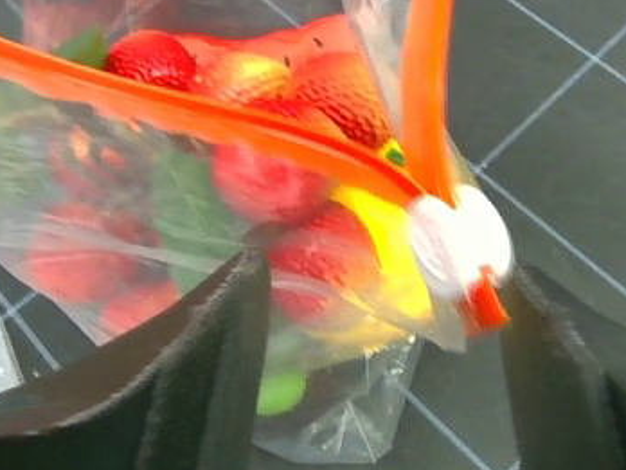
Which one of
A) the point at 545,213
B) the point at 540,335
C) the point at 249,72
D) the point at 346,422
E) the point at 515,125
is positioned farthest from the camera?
the point at 515,125

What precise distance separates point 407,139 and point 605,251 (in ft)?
0.805

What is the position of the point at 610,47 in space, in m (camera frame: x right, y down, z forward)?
(0.173, -0.109, 0.387)

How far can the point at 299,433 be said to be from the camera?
0.316 metres

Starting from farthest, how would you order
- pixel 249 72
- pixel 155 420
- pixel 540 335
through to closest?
1. pixel 249 72
2. pixel 540 335
3. pixel 155 420

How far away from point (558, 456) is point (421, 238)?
40 mm

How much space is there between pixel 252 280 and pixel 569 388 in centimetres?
6.8

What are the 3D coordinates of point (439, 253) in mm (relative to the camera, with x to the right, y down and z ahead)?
(21, 3, 117)

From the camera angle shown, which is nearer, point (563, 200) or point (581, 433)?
point (581, 433)

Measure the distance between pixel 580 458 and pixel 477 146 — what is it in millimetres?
293

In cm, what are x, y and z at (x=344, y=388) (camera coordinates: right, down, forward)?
(1.5, 6.8, 32.2)

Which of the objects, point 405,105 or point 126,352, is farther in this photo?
point 405,105

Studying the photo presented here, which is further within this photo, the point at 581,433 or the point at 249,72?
the point at 249,72

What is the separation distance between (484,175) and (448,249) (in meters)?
0.256

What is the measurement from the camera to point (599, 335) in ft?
0.316

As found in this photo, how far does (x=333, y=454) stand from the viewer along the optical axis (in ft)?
1.020

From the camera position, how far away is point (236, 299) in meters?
0.127

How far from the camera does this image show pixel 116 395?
3.37 inches

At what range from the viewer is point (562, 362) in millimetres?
97

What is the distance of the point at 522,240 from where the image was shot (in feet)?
1.128

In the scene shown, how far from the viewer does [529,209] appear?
35.0 centimetres

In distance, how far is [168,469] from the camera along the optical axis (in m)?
0.090

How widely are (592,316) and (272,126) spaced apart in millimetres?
61
